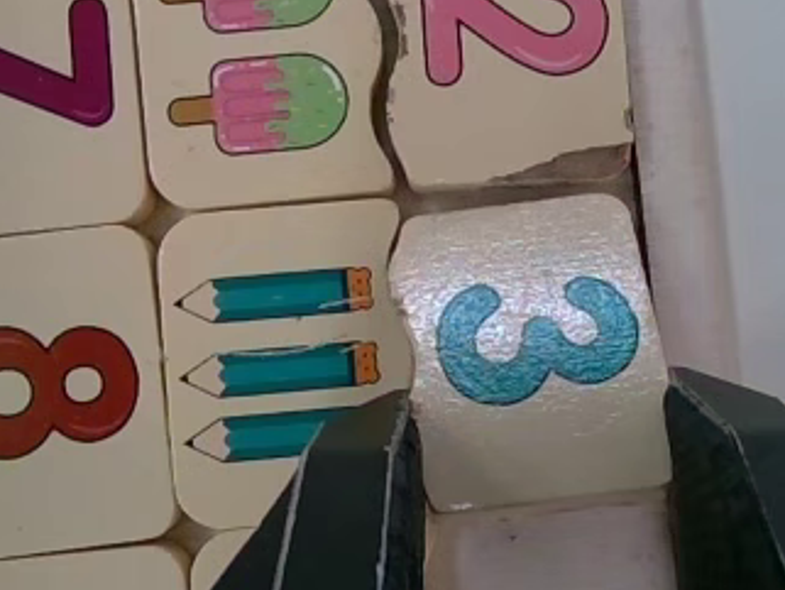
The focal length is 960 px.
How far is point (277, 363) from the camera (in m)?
0.107
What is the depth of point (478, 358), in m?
0.098
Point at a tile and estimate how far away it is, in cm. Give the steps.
Pixel: (30, 334)
Edges: (21, 238), (55, 550)
Size in the image = √((55 − 21)² + (550 − 238)²) = 314 px
Real size ≈ 3.5 cm
Distance = focal length × real size / size in the image = 960 × 3.5 / 314 = 10.7 cm
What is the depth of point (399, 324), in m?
0.107
